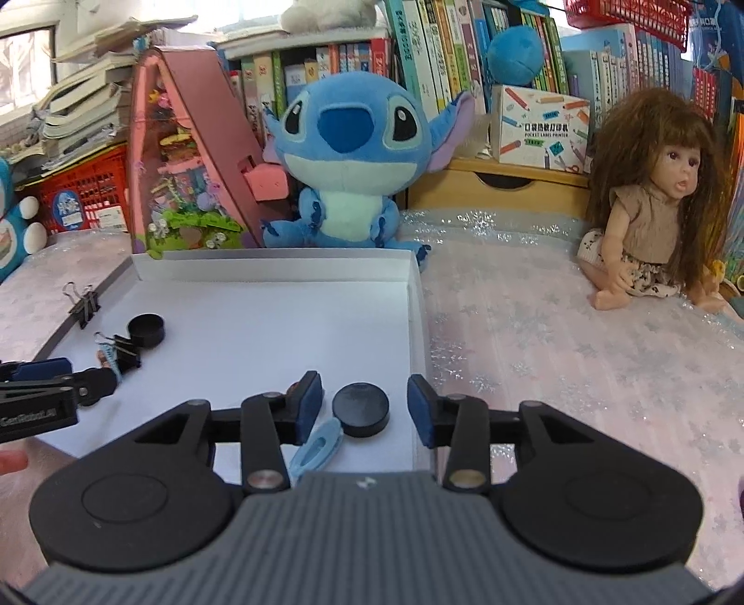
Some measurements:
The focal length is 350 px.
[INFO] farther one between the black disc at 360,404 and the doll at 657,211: doll
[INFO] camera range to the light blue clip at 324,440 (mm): 177
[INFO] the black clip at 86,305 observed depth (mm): 241
